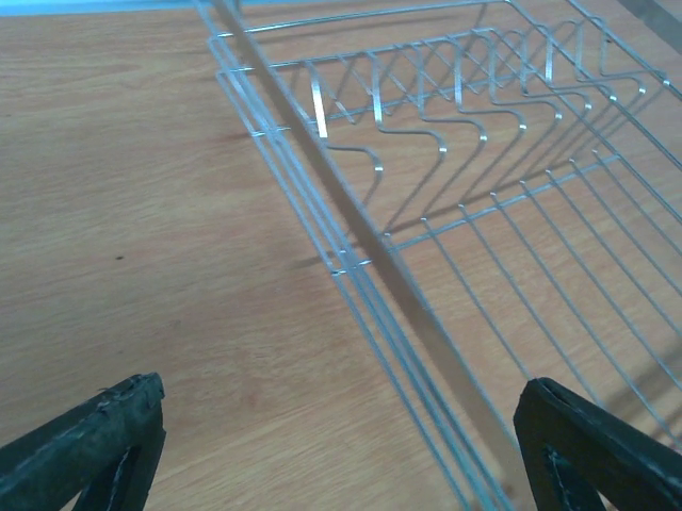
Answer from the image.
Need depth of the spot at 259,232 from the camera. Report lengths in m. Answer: 0.265 m
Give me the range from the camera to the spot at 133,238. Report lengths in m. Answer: 0.244 m
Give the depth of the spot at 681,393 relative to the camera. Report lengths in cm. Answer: 27.4 cm
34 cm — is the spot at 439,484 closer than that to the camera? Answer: Yes
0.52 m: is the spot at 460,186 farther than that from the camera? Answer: No
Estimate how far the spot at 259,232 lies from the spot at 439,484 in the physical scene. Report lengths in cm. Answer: 17.5 cm
